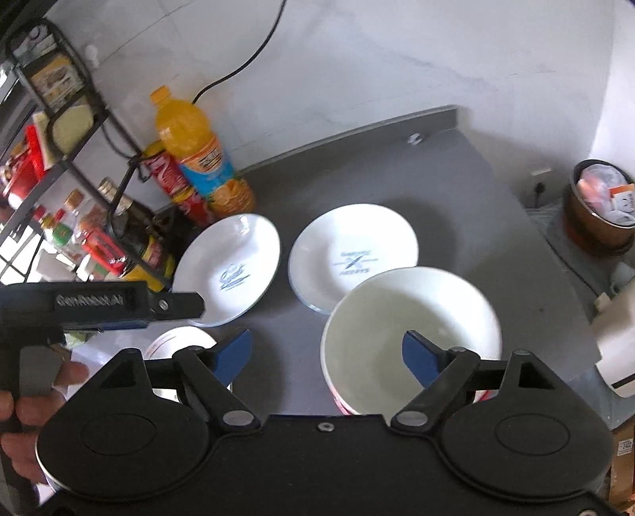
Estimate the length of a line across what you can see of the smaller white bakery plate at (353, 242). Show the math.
Real size: about 17.6 cm
Edges: (290, 284), (405, 219)
Size in pixels = sqrt((405 - 290)^2 + (284 - 219)^2) = 132 px
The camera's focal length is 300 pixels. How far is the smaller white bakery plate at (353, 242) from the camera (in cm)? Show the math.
Depth = focal length * real size / size in pixels = 300 * 17.6 / 132 = 40.0 cm
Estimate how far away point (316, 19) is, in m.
0.33
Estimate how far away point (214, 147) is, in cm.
41.3
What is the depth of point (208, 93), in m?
0.40
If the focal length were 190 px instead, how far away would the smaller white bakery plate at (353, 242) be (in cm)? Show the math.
Depth = focal length * real size / size in pixels = 190 * 17.6 / 132 = 25.3 cm
